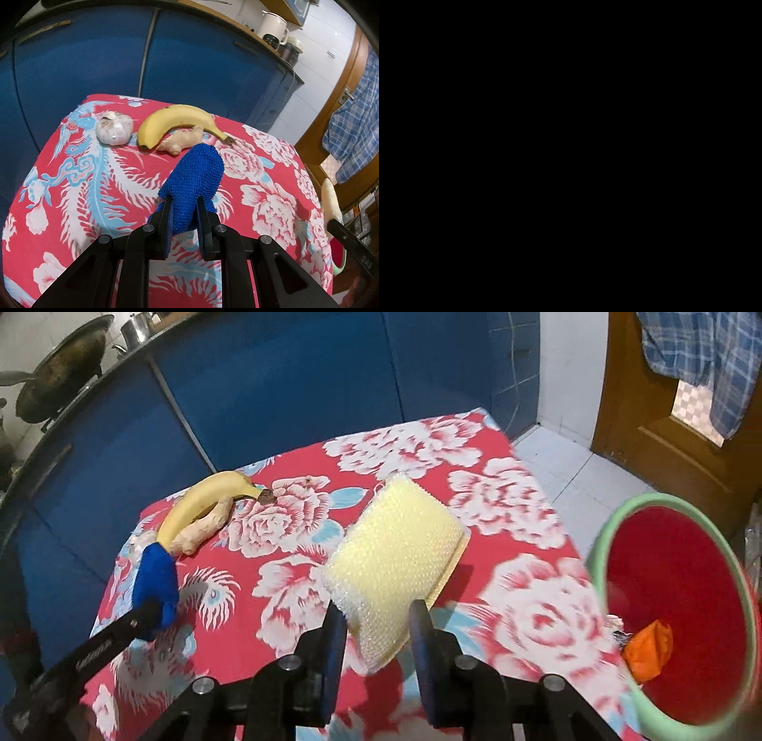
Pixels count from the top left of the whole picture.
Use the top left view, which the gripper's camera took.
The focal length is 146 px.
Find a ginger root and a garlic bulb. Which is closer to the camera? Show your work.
Ginger root: at (182, 141), depth ≈ 20.1 cm
Garlic bulb: at (115, 129), depth ≈ 16.7 cm
Depths: 16.7 < 20.1
Closer to the camera: garlic bulb
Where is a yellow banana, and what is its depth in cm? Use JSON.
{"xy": [175, 121], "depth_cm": 22.3}
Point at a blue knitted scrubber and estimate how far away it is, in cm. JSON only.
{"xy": [193, 182], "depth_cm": 11.2}
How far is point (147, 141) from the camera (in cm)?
18.1
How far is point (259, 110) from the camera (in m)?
0.844
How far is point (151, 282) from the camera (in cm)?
9.7
